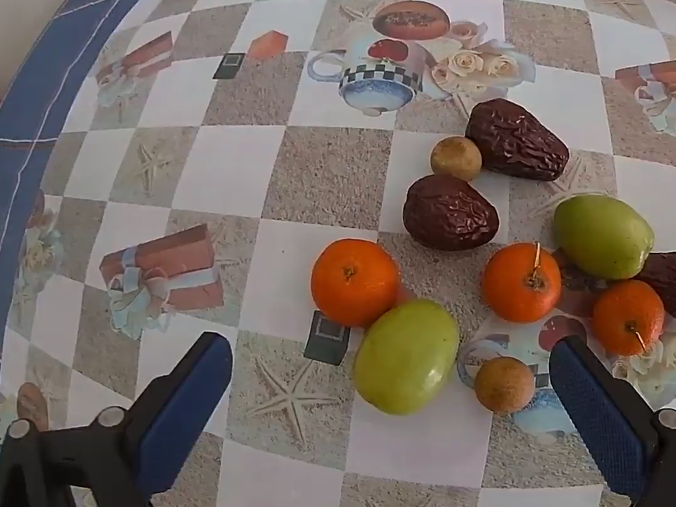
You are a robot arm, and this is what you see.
between the smooth oval green fruit located at (406, 354) and the small brown fruit located at (503, 382), the smaller one irl is the small brown fruit.
The direction the small brown fruit located at (503, 382) must move sideways to be horizontally centred in the image is left.
The displacement taking the smooth oval green fruit located at (406, 354) to the small brown fruit located at (503, 382), expressed in the camera's left/right, up/down and forward/back, is 42 mm to the right, 16 mm down and 3 mm forward.
